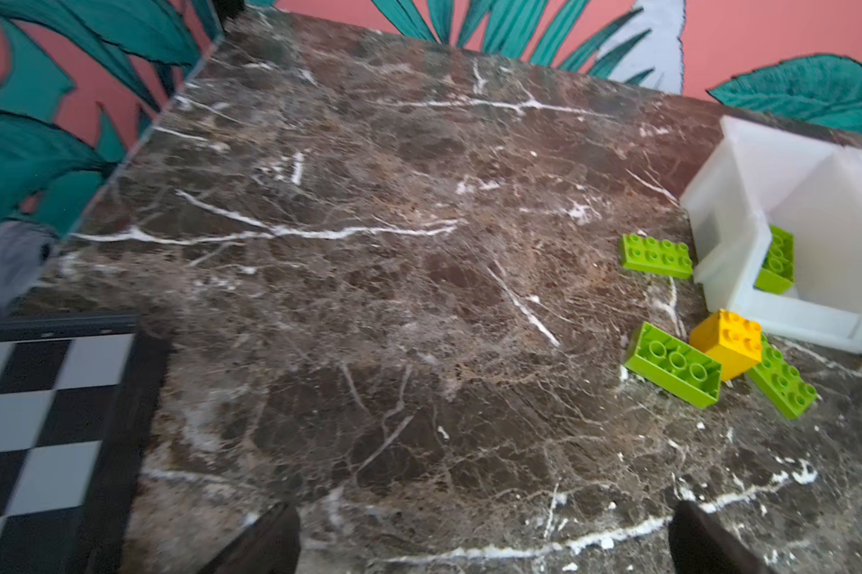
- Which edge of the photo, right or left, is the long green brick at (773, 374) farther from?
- Left.
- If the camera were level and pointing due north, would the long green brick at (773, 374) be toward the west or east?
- East.
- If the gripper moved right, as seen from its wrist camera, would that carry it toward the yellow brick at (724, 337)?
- Yes.
